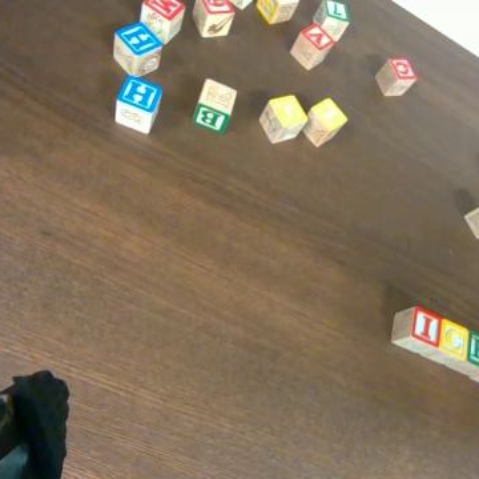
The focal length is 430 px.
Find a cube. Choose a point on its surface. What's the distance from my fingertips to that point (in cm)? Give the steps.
Where the fingertips would meet: at (275, 393), depth ≈ 9.5 cm
Cube: at (395, 77), depth ≈ 49.8 cm
Forward = object depth − fingertip depth = 49.8 − 9.5 = 40.3 cm
Right of the fingertips ≈ 13.5 cm
Down from the fingertips ≈ -22.1 cm
Total distance = √(forward² + right² + down²) = √(40.3² + 13.5² + (-22.1)²) = 47.9 cm
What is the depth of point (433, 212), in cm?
47.3
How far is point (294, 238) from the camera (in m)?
0.392
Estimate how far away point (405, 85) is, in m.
0.508
